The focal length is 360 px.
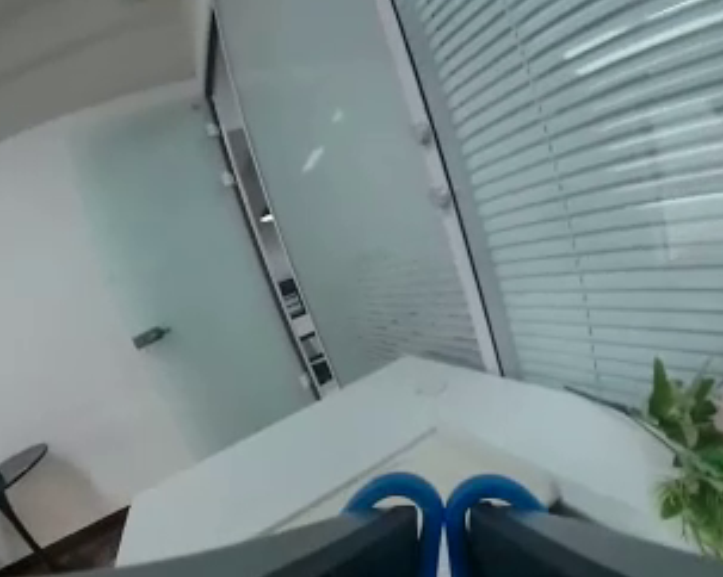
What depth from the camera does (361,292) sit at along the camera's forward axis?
0.950 meters

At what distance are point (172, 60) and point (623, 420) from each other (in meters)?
2.750

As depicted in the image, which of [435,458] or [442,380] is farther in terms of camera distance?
[442,380]

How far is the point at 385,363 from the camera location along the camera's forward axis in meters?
0.980

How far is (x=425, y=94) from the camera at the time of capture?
485 mm

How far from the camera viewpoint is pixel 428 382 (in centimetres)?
59.9

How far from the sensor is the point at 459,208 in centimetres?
50.4

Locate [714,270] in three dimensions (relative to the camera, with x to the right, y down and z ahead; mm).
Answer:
(317, -27, 234)

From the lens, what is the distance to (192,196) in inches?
83.80

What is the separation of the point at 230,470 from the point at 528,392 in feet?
1.609

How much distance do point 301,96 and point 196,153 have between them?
155.7cm

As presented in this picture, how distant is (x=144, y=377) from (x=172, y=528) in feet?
6.281

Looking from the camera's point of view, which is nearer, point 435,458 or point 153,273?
point 435,458

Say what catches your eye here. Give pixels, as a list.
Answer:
- scissors (437, 528)

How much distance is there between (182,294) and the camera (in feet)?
6.946

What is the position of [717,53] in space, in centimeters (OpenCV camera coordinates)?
(26.1, -19.9, 17.4)

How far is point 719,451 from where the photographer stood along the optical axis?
0.555 ft

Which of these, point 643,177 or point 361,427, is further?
point 361,427
